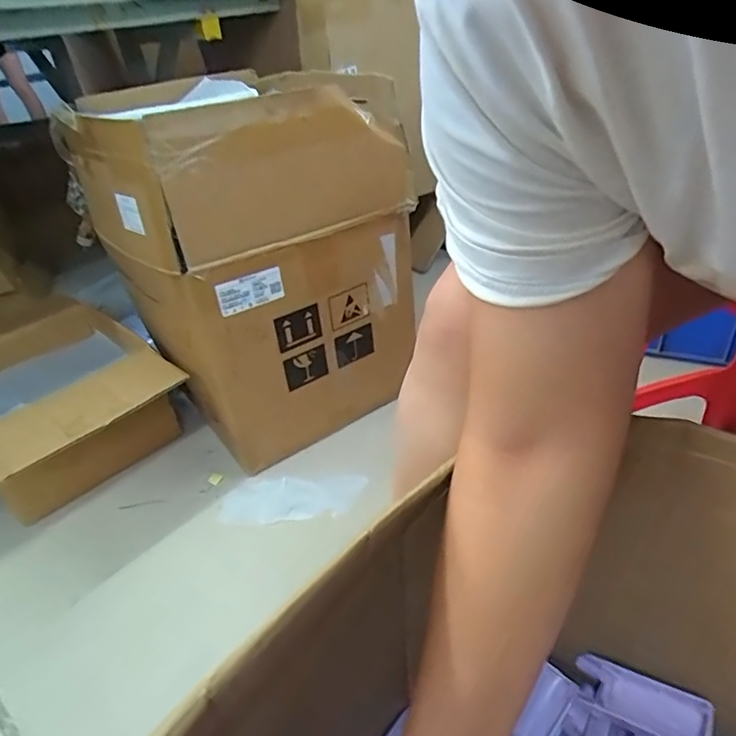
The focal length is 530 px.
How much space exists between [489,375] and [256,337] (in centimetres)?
56.9

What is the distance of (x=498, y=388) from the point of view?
0.976 ft

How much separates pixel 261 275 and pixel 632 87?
2.095 feet

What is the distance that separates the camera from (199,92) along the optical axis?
103.8 cm

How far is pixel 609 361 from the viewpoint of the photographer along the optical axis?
279 millimetres

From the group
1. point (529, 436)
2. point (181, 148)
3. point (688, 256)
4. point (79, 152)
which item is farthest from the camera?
point (79, 152)

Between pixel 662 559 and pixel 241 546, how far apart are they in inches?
22.38

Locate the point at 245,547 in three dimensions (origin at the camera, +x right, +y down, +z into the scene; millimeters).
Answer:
(-182, 266, 787)

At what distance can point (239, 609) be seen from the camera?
28.23 inches

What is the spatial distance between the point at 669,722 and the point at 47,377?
111.0 centimetres

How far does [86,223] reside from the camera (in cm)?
99.2

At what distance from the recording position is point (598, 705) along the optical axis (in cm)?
49.5

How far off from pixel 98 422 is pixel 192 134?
0.423 meters

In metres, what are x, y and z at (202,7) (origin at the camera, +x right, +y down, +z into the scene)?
(-0.351, -0.764, 1.121)

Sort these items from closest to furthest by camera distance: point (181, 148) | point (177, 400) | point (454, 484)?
point (454, 484), point (181, 148), point (177, 400)

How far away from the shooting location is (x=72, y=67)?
5.825 feet

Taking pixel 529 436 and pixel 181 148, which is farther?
pixel 181 148

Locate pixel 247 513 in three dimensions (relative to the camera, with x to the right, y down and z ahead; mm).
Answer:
(-194, 233, 848)

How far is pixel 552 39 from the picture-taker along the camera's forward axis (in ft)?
0.607

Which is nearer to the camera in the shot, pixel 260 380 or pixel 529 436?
pixel 529 436

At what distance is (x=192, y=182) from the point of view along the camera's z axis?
668mm

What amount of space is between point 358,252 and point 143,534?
0.569 metres
